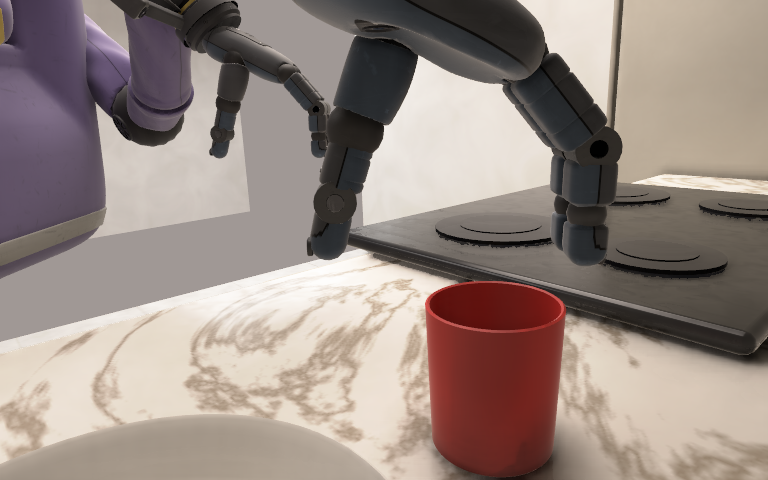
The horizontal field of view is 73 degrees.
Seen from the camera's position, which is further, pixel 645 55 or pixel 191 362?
pixel 645 55

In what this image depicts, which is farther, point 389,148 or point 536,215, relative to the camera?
point 389,148

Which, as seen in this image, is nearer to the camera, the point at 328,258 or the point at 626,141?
the point at 328,258

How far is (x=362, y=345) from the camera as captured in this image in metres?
0.460

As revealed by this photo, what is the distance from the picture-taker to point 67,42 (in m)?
0.686

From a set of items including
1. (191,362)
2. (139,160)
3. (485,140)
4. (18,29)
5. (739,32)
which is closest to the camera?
(191,362)

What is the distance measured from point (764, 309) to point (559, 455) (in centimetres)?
27.0

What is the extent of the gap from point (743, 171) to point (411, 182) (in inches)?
95.52

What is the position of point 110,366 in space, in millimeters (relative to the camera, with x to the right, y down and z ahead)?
(-230, 107, 439)

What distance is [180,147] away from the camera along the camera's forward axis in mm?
5310

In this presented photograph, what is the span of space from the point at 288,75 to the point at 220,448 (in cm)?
33.8

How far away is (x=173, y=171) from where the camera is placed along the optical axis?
17.397ft

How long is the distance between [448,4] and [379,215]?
12.338ft

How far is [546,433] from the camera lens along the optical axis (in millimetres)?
293

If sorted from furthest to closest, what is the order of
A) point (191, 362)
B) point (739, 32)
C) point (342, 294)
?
1. point (739, 32)
2. point (342, 294)
3. point (191, 362)

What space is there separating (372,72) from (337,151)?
1.28 inches

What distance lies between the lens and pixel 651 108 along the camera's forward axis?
55.23 inches

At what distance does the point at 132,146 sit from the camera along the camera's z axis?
5008mm

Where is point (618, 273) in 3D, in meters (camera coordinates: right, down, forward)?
(0.248, 0.035, 0.551)

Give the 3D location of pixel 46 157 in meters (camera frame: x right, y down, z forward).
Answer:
(-0.416, -0.102, 0.641)

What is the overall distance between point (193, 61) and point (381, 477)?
5721 millimetres

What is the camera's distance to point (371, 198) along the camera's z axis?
3.946m

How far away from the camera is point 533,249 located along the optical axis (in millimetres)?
652
